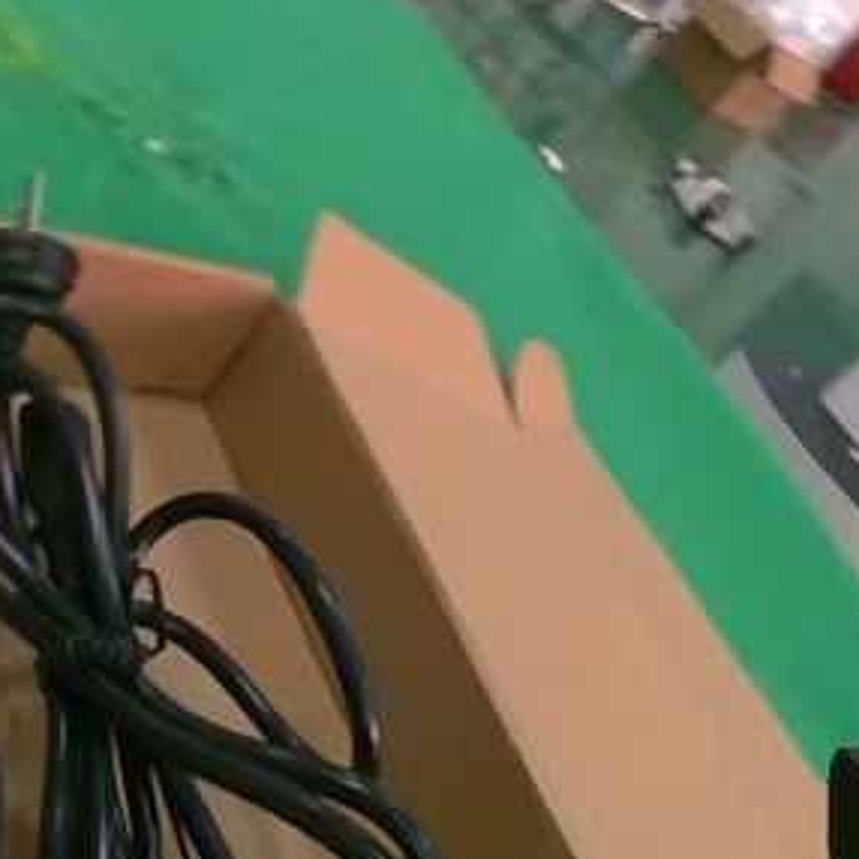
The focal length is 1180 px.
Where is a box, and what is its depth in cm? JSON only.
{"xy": [731, 61], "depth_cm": 524.5}
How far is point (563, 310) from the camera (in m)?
0.657
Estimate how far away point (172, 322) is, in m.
0.381
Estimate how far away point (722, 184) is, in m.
4.199
